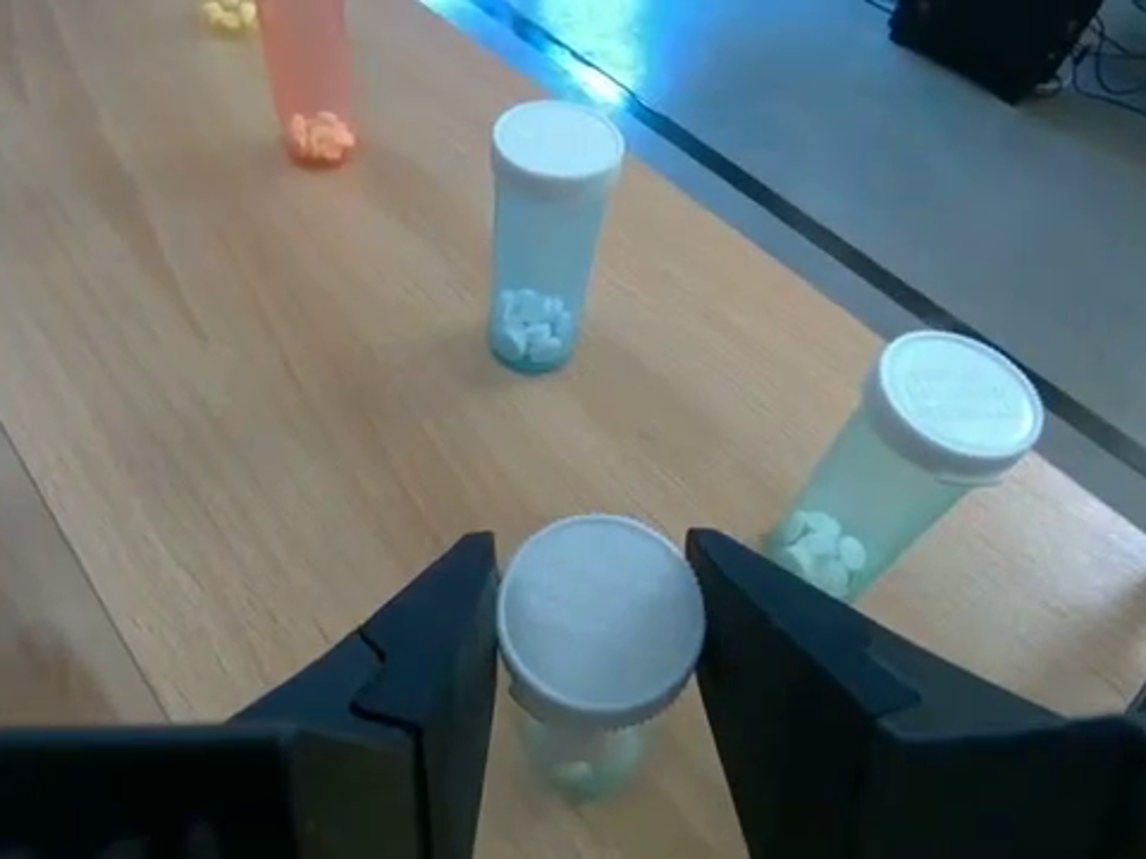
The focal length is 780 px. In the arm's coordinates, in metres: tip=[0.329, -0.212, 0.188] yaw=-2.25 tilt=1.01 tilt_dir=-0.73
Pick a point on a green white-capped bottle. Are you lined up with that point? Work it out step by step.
Green white-capped bottle: pixel (586, 628)
Going straight down, the gripper lands at: (604, 560)
Gap right in the picture ≈ -0.004 m
Gap up in the picture ≈ -0.015 m
Picture right, in the arm's axes = (cos(yaw), sin(yaw)) = (cos(-2.25), sin(-2.25)) = (-0.628, -0.778)
Picture up, in the arm's axes = (-sin(yaw), cos(yaw)) = (0.778, -0.628)
Move = gap right × picture right + gap up × picture up = -0.004 × (-0.628, -0.778) + (-0.015) × (0.778, -0.628) = (-0.009, 0.013) m
New position = tip + move = (0.329, -0.212) + (-0.009, 0.013) = (0.320, -0.199) m
Length of the move = √((-0.009)² + 0.013²) = 0.016 m
Lined up (within 0.02 m)? 0.016 < 0.02, so yes
